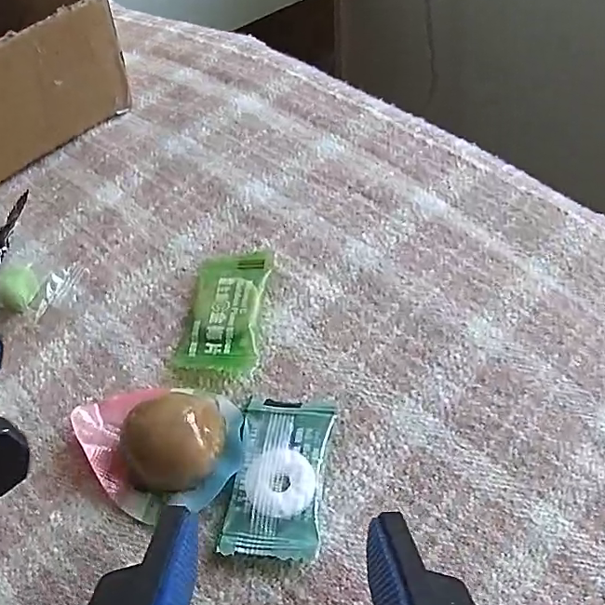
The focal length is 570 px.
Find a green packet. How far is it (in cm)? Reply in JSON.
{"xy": [285, 436], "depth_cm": 15.2}
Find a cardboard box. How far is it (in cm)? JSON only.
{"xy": [1, 67], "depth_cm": 18.4}
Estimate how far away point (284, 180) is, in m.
0.210
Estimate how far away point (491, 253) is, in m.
0.185
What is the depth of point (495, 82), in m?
0.561
